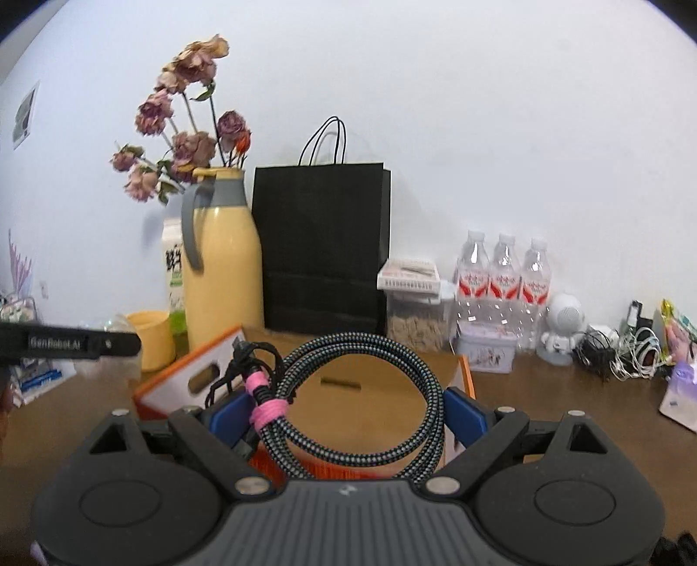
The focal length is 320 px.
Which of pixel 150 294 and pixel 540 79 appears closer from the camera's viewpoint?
pixel 540 79

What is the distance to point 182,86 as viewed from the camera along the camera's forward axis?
1.437ft

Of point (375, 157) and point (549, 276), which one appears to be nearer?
point (549, 276)

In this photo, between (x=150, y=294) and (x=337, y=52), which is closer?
(x=337, y=52)

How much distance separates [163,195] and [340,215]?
35.7cm

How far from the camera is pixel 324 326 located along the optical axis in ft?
1.903

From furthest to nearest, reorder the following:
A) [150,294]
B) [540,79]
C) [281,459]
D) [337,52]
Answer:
[150,294]
[337,52]
[540,79]
[281,459]

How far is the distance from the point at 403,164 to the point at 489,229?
209mm

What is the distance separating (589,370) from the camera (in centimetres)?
49.5

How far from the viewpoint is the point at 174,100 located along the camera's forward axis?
24.83 inches

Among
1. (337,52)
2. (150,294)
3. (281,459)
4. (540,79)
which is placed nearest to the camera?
(281,459)

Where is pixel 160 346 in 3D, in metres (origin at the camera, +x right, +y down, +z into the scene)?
(-0.305, 0.052, 0.457)

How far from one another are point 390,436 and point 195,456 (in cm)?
31.8

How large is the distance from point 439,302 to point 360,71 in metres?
0.496

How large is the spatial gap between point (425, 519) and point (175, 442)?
0.224ft

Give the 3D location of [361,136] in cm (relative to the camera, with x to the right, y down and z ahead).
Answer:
(2.4, -35.3, 57.6)

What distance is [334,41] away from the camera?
1.685 feet

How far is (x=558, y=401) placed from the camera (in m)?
0.409

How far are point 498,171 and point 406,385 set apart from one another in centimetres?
43.6

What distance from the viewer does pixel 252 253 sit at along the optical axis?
485 millimetres

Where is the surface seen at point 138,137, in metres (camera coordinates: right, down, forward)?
(-0.620, -0.519, 0.697)

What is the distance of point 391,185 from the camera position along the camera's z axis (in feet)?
1.945

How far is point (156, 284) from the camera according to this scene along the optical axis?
0.808 m
